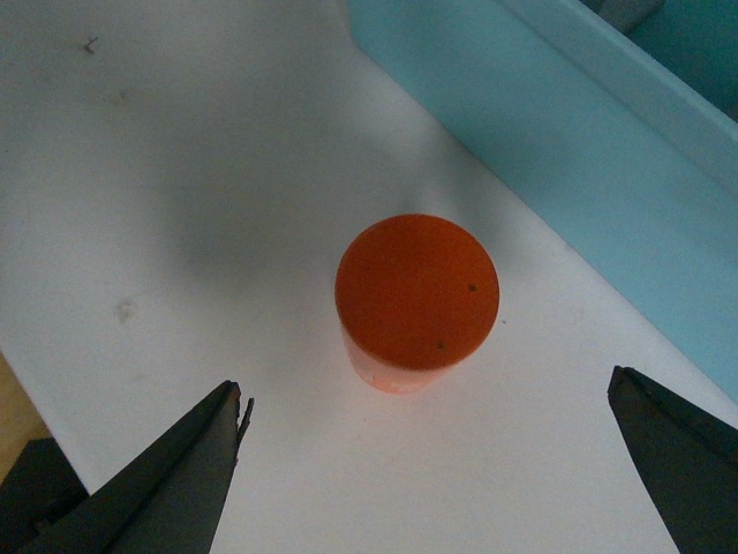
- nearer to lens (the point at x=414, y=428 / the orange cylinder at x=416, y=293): the orange cylinder at x=416, y=293
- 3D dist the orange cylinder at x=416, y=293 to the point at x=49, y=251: 18.8 cm
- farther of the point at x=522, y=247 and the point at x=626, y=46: the point at x=522, y=247
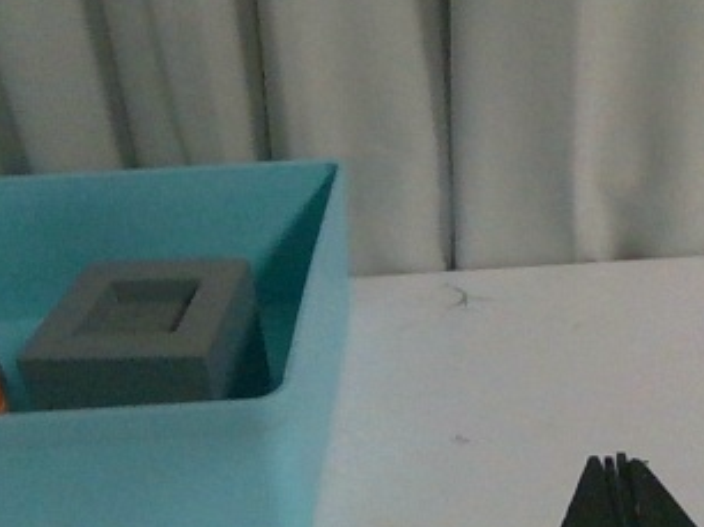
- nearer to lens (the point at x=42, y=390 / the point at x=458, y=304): the point at x=42, y=390
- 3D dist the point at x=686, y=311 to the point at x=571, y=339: 8.2 cm
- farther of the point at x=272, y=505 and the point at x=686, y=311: the point at x=686, y=311
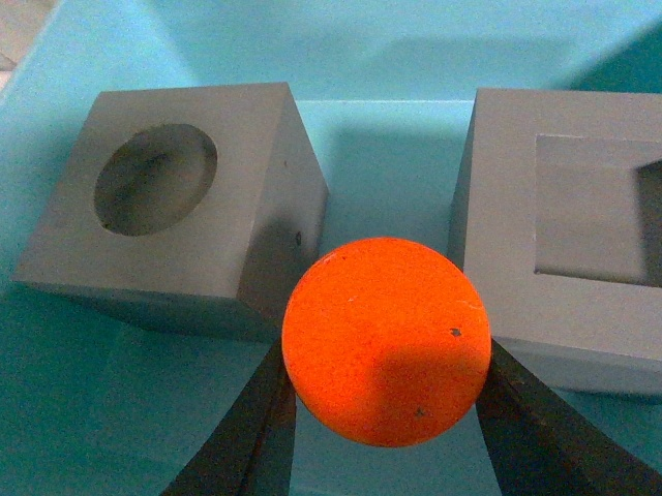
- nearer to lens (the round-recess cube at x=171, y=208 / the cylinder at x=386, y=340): the cylinder
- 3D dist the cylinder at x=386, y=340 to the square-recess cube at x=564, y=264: 6.8 cm
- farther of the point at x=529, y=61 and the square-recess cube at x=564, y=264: the point at x=529, y=61
